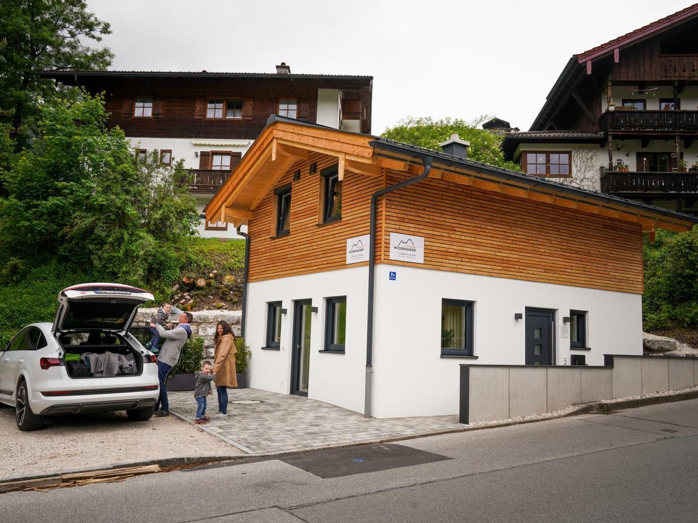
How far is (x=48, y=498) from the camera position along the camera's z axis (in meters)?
5.71

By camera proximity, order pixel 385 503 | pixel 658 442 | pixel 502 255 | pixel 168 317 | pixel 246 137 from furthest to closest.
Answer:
1. pixel 246 137
2. pixel 502 255
3. pixel 168 317
4. pixel 658 442
5. pixel 385 503

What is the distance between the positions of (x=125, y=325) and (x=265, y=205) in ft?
21.8

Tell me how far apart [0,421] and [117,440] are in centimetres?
259

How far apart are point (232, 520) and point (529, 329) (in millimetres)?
9449

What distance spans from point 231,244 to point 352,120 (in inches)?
544

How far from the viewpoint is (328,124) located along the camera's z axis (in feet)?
103

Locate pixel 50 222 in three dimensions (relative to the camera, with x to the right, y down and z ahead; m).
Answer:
(-10.46, -1.36, 21.01)

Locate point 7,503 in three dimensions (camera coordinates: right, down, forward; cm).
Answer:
(-314, 223, 552)

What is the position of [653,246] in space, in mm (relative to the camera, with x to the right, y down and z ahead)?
(13521, -681, 26664)

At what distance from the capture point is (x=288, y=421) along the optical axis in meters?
9.94

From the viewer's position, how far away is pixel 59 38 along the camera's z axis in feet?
119

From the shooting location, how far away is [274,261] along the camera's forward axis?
48.9 ft

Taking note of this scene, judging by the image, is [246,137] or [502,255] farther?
[246,137]

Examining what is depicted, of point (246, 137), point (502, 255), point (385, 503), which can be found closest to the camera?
point (385, 503)

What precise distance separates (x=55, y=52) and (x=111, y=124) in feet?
28.8

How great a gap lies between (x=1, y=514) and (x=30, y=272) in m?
18.2

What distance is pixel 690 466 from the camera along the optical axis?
266 inches

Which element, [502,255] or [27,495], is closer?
[27,495]

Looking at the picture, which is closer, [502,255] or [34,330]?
[34,330]

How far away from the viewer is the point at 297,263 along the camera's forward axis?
543 inches

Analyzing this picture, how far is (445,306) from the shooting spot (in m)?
11.8

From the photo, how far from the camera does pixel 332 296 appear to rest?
12304 mm
